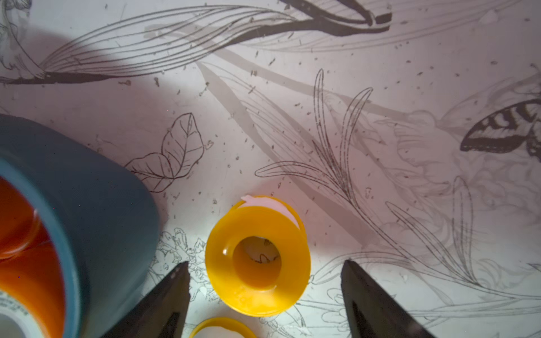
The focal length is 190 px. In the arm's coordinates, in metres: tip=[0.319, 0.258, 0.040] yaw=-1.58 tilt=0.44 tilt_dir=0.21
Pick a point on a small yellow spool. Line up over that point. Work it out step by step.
Small yellow spool: pixel (260, 290)
Spot straight below the gripper: (271, 247)
Gap right in the picture ~ -0.004 m
Gap up in the picture ~ -0.013 m
Picture right, in the arm's axes = (cos(yaw), sin(yaw)) = (cos(-1.58), sin(-1.58)) = (-0.009, -1.000)
Picture up, in the arm's axes = (-sin(yaw), cos(yaw)) = (1.000, -0.009)
Move = gap right * picture right + gap up * picture up = -0.004 * (-0.009, -1.000) + (-0.013) * (1.000, -0.009) = (-0.013, 0.004) m
New position = tip + move = (0.319, 0.258) + (-0.013, 0.004) = (0.306, 0.262) m
Length of the move = sqrt((-0.013)**2 + 0.004**2) = 0.014 m
Lined up before the move (within 0.02 m)? 0.014 < 0.02, so yes
